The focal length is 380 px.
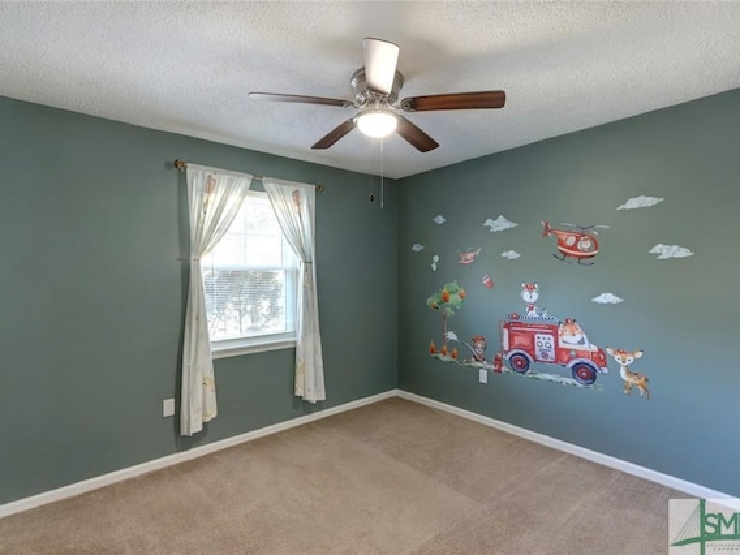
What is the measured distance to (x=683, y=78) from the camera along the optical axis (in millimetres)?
2086

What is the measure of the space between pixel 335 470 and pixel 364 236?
2.29 meters

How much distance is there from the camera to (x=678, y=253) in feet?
7.94

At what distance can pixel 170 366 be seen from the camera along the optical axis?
9.62 ft

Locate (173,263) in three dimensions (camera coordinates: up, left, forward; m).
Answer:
(0.10, 1.47, 2.95)

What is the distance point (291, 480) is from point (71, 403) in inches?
59.7

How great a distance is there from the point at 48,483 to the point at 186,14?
2830 mm

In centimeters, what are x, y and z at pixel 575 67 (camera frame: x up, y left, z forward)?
(112, -109, 198)

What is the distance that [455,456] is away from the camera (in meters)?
2.91

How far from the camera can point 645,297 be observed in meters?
2.55

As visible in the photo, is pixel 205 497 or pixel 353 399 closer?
pixel 205 497

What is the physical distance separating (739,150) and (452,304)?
2356 mm

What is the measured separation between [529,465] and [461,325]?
1.36m

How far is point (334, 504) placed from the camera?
7.71 feet

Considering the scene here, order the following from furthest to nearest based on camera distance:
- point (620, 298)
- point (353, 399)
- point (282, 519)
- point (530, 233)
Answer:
point (353, 399), point (530, 233), point (620, 298), point (282, 519)

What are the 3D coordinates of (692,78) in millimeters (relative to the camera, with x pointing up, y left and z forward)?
(1125, -1830, 2085)

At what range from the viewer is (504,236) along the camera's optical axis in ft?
11.0

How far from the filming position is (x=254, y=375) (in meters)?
3.35

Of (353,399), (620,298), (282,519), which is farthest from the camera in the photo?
(353,399)

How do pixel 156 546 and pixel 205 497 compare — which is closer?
pixel 156 546

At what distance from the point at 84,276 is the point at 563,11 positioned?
3.11 metres

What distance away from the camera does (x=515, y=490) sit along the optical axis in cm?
243
